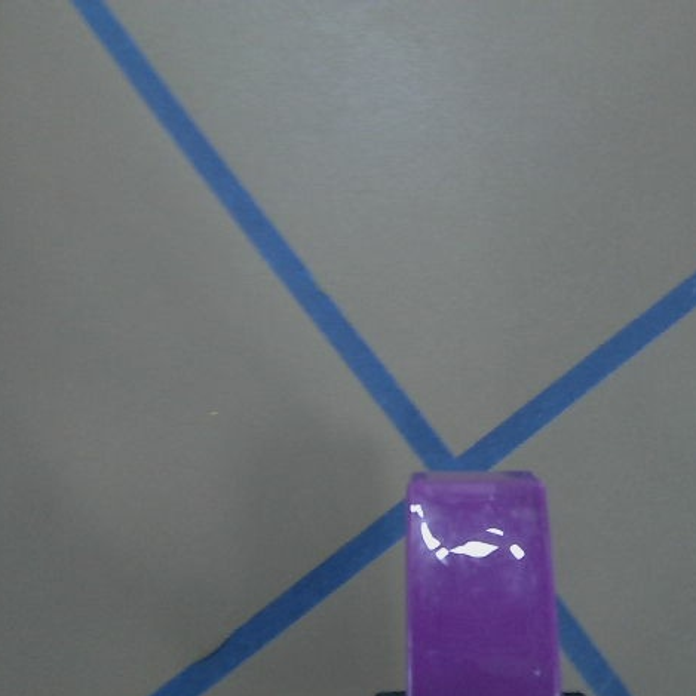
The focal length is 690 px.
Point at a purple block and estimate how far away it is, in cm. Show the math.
Pixel: (480, 575)
Endpoints: (407, 592), (554, 592)
Apparent span = 554 − 407 = 147 px
True span ≈ 3.1 cm
Depth = focal length × true span / apparent span = 690 × 3.1 / 147 = 14.6 cm
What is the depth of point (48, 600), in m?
0.229
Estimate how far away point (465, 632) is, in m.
0.141
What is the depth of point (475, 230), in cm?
24.9
